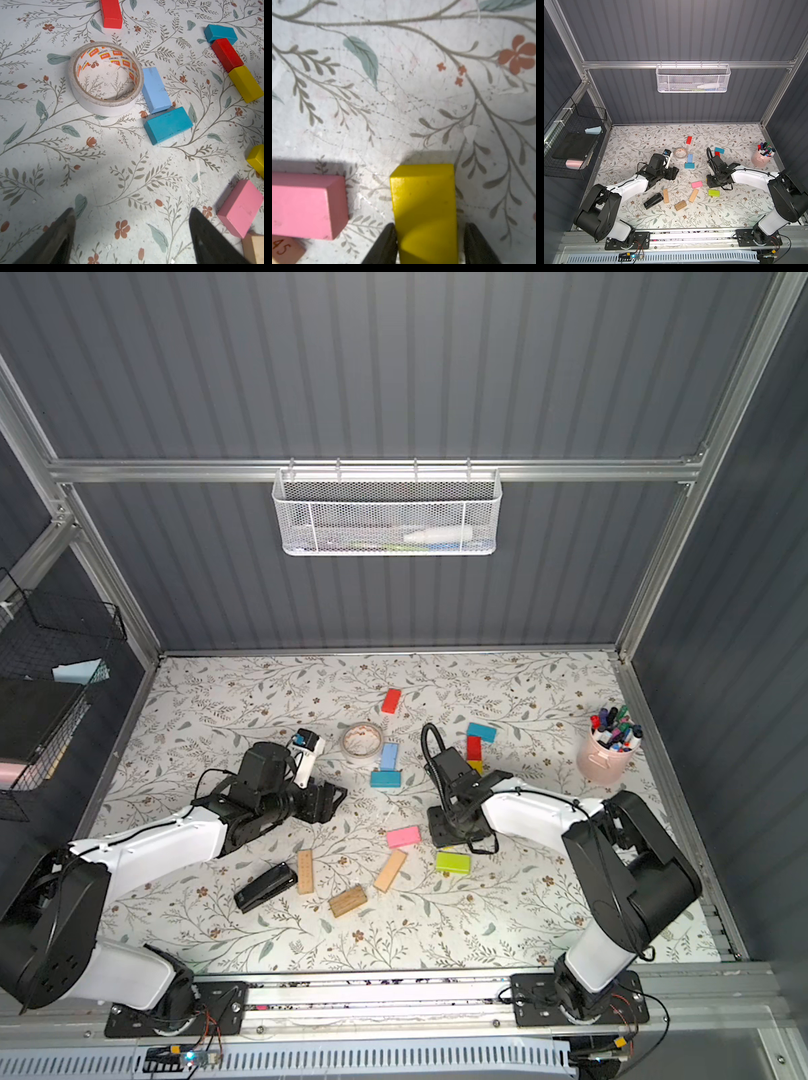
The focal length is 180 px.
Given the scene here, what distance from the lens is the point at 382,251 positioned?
0.076 m

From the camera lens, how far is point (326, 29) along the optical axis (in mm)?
98

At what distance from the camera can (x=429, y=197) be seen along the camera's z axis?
7.9 centimetres

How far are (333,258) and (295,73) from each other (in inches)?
4.26

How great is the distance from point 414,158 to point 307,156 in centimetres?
6.4

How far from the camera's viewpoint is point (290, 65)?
10.7cm

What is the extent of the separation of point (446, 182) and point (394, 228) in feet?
0.120

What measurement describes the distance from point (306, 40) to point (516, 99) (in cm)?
11.0

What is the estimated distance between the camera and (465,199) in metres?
0.092

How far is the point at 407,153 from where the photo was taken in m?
0.097

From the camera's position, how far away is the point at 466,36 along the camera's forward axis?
0.078 m

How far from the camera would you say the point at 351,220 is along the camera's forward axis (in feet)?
0.376

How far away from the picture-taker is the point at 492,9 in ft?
0.241

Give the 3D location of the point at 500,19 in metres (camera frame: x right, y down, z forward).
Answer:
(0.043, -0.047, 0.073)

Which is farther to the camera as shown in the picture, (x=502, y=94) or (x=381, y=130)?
(x=381, y=130)

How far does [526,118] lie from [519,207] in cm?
4.3

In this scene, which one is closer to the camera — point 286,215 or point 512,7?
point 512,7

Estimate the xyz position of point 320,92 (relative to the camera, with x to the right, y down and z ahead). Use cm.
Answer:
(-4.4, -2.0, 10.5)

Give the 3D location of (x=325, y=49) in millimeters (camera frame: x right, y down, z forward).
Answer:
(-39, -40, 100)

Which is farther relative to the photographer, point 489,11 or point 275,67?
point 275,67

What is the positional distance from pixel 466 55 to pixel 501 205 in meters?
0.073
